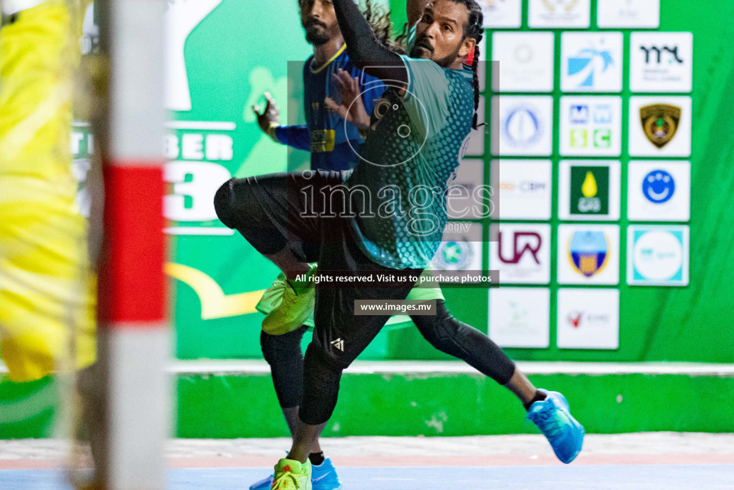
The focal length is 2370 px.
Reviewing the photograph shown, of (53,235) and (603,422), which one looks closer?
(53,235)

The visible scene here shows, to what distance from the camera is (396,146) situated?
773 cm

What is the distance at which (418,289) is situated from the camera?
8239 mm

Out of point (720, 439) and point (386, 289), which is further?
point (720, 439)

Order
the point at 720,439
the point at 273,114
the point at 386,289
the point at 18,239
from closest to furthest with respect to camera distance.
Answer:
1. the point at 18,239
2. the point at 386,289
3. the point at 273,114
4. the point at 720,439

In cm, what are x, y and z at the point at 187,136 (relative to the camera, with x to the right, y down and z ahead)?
(-106, -64, 1394)

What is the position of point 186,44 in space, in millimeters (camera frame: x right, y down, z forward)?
(-1073, -1189, 14058)

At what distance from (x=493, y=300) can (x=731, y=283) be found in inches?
58.6

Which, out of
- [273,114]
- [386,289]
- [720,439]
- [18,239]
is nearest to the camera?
[18,239]

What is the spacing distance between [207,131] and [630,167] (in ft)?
8.77

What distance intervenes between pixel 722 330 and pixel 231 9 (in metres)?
3.61

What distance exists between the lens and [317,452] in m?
8.73

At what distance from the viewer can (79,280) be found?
512 centimetres

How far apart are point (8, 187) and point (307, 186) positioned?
3.28 meters

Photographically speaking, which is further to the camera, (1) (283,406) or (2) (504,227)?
(2) (504,227)

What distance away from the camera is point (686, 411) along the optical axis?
13351 mm

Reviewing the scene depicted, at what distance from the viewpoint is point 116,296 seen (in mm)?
3482

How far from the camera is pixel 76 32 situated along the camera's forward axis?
17.3 ft

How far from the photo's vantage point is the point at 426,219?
7780 millimetres

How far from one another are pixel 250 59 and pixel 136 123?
34.8ft

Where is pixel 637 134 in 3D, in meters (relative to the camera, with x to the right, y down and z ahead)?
(1.67, -0.68, 14.63)

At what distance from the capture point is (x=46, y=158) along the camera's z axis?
5302 millimetres

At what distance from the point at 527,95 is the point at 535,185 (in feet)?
1.85
